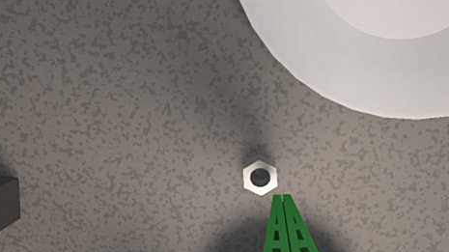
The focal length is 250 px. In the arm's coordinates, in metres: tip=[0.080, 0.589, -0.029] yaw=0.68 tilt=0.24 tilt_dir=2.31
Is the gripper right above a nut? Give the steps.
Nut: pixel (256, 182)
Spot straight below the gripper: (278, 180)
Offset right in the image ≈ -0.014 m
Offset up in the image ≈ 0.001 m
Image right, in the arm's axes = (cos(yaw), sin(yaw)) = (cos(0.68), sin(0.68)) = (0.778, 0.629)
Image up, in the arm's axes = (-sin(yaw), cos(yaw)) = (-0.629, 0.778)
Move = offset right × image right + offset up × image up = -0.014 × (0.778, 0.629) + 0.001 × (-0.629, 0.778) = (-0.012, -0.008) m
Goal = tip + move = (0.080, 0.589) + (-0.012, -0.008) = (0.068, 0.581) m
Distance to move = √((-0.012)² + (-0.008)²) = 0.014 m
Lined up (within 0.02 m)? 0.014 < 0.02, so yes
